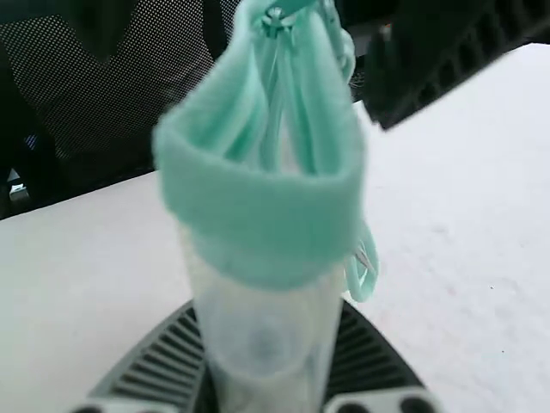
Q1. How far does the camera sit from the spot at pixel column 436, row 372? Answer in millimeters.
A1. 224

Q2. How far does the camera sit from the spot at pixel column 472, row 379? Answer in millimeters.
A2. 218

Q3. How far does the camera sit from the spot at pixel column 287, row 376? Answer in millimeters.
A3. 120

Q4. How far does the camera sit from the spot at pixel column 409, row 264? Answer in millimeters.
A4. 284

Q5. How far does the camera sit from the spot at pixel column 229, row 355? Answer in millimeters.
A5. 123

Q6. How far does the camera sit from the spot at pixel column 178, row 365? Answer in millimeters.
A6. 116

